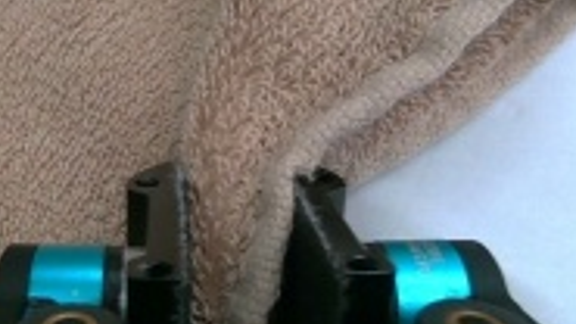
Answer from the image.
How much distance separates the camera from the towel at pixel (244, 182)?
roughly 9.6 centimetres

what's the real distance the towel at pixel (244, 182) to the spot at (530, 244)
roughly 4.6 centimetres

How far are the spot at (14, 151) and the spot at (449, 135) from each other?
roughly 7.0 centimetres

camera to the spot at (14, 151) distance pls
roughly 11.1 centimetres

